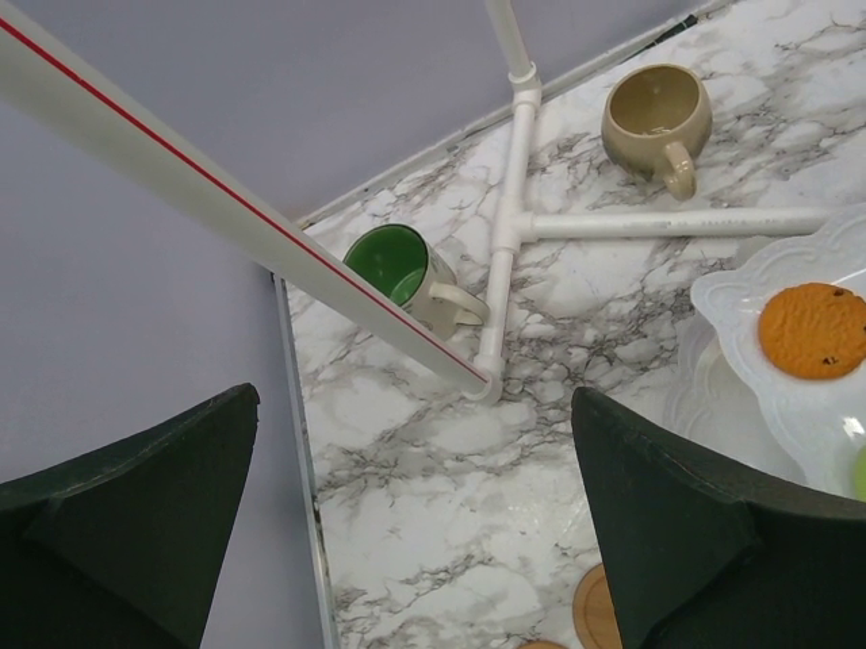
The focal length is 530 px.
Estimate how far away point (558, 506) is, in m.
0.50
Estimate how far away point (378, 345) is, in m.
0.64
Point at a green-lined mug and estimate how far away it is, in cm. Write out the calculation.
Position in the image: (393, 256)
Edge pixels: (364, 234), (477, 325)
Size in pixels = √((477 - 364)² + (325 - 234)²) = 145 px
Actual size ≈ 15.2 cm
Distance from the camera = focal length × actual size / size in pixels = 530 × 15.2 / 145 = 55.6 cm
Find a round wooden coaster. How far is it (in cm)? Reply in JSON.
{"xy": [597, 629], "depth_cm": 44.9}
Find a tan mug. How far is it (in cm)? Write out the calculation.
Position in the image: (642, 100)
Edge pixels: (643, 177), (671, 65)
Size in pixels = √((671 - 643)² + (177 - 65)²) = 115 px
Actual size ≈ 10.6 cm
Distance from the camera = focal length × actual size / size in pixels = 530 × 10.6 / 115 = 48.9 cm
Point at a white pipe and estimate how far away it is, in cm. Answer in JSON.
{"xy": [46, 81], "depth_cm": 14.7}
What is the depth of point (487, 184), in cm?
65.1
